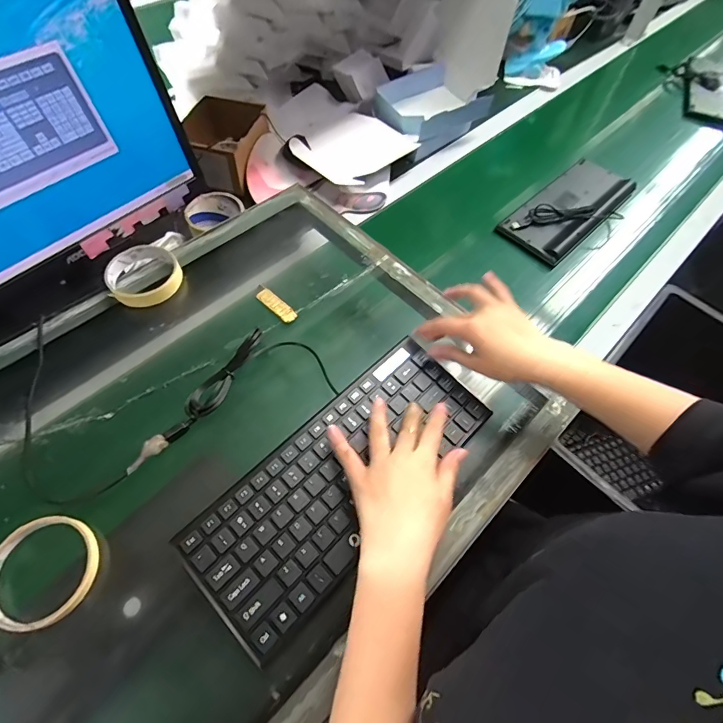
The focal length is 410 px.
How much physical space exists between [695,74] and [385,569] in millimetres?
1496

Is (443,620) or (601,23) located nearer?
(443,620)

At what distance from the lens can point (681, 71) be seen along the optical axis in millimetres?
1152

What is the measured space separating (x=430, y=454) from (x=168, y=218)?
559mm

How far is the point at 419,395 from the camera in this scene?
43.2 centimetres

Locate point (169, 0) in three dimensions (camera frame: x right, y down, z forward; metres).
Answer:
(-0.370, -0.695, 0.776)

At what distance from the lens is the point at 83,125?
486 mm

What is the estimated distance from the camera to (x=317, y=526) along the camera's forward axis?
362mm

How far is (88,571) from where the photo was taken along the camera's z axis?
0.348 metres

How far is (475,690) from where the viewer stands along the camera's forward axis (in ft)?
0.750

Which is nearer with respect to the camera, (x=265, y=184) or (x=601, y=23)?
(x=265, y=184)

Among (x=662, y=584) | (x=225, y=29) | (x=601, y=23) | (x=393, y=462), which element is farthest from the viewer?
(x=601, y=23)

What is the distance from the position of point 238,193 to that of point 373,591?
0.662m

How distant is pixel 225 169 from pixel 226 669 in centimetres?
68.1

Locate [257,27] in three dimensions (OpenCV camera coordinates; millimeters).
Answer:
(-197, -633, 765)

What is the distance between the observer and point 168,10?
78.1cm

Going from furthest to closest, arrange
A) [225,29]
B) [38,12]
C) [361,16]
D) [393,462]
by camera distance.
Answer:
[361,16] → [225,29] → [38,12] → [393,462]

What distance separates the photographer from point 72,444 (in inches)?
16.05

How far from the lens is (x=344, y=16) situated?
0.836 m

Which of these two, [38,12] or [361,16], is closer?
[38,12]

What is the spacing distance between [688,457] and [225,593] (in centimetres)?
40.1

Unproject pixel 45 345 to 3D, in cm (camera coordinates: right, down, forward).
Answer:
(-35.3, -1.8, 45.9)

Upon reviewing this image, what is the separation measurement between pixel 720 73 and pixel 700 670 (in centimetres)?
151.3
